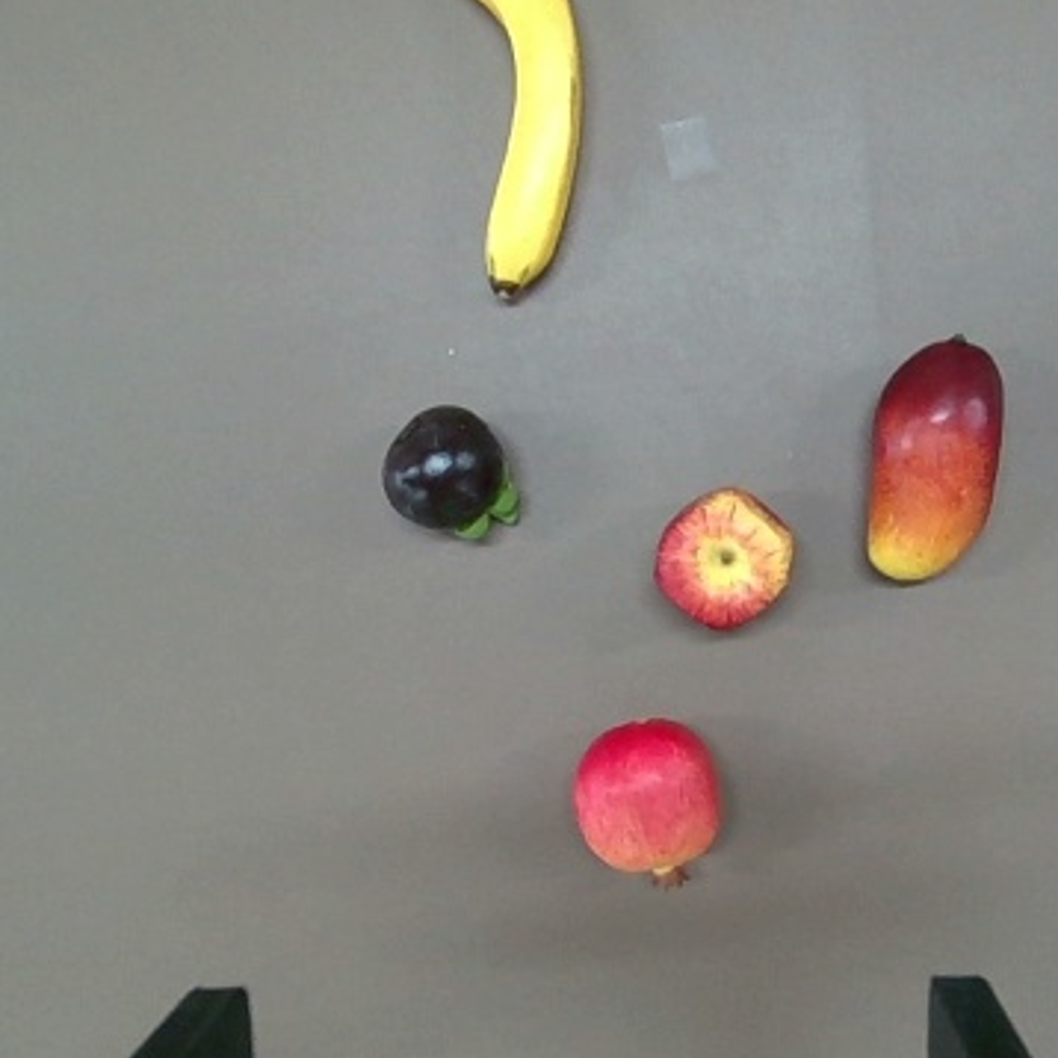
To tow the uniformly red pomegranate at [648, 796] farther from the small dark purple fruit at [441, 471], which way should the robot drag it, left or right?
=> right
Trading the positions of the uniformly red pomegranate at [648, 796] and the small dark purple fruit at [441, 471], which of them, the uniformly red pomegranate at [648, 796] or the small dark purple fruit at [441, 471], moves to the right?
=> the small dark purple fruit
